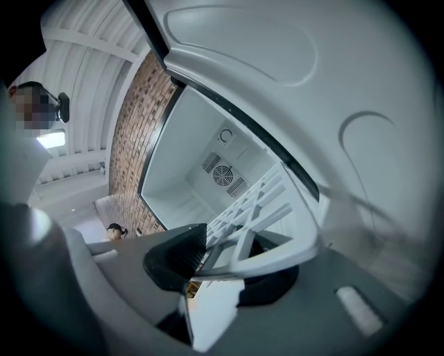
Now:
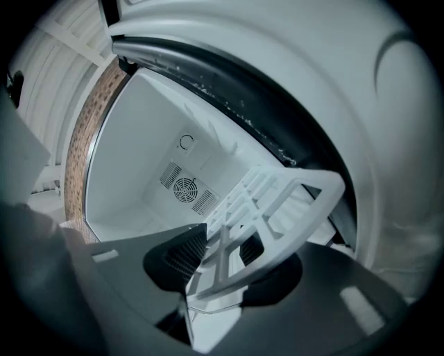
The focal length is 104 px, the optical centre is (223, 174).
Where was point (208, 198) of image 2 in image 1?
[241, 184]
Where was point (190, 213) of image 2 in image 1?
[225, 194]
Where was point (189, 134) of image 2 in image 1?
[228, 129]
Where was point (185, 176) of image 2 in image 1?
[223, 164]
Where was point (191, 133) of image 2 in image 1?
[230, 129]
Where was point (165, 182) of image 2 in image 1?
[206, 168]
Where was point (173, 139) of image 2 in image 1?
[215, 132]
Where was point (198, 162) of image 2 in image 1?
[235, 153]
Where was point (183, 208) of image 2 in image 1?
[219, 190]
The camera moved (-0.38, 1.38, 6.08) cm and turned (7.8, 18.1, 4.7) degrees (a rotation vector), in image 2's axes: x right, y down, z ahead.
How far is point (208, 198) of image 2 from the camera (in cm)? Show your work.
Match in image 1: (241, 184)
Lens distortion: small
Without the rotation = (241, 184) rotated by (-7.8, -18.1, -4.7) degrees = (209, 198)
Disparity in x = 209 - 208 = 1 px, too small to triangulate
Depth ≈ 32.9 cm
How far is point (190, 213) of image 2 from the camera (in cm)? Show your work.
Match in image 1: (225, 194)
Lens distortion: small
Without the rotation = (225, 194) rotated by (-7.8, -18.1, -4.7) degrees = (193, 212)
Disparity in x = 193 - 190 = 3 px, too small to triangulate
Depth ≈ 33.8 cm
